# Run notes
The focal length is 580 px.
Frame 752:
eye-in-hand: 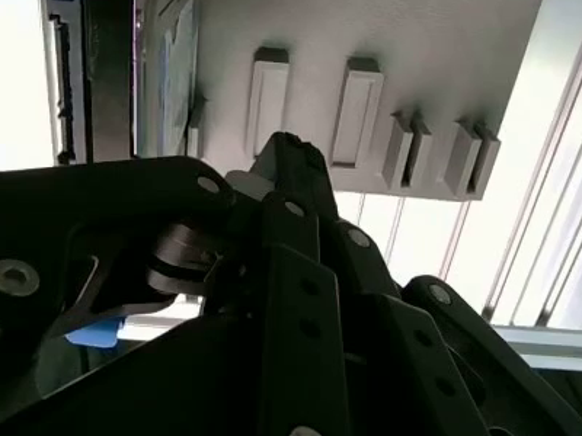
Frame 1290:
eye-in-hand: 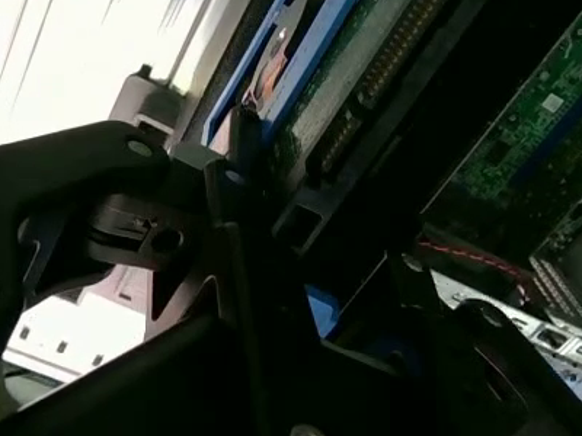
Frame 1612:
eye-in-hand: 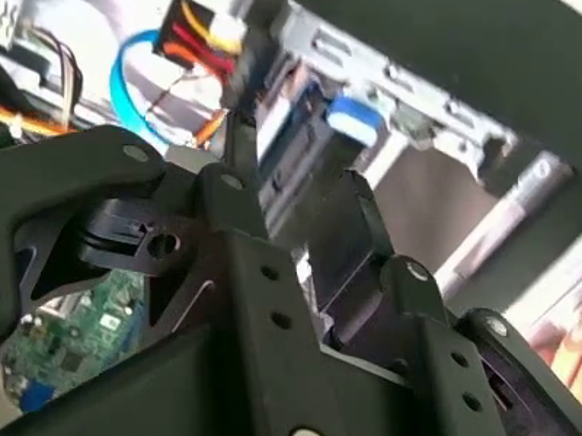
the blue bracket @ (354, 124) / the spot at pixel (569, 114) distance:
6.2 centimetres
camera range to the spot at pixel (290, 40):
16.4 centimetres
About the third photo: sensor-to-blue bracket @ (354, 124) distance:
18.4 centimetres
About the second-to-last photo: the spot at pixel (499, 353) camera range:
11.6 centimetres
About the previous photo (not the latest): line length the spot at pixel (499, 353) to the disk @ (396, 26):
6.7 centimetres
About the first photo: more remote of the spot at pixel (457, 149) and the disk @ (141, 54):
the spot at pixel (457, 149)
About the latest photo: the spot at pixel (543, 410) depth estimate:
10.5 centimetres
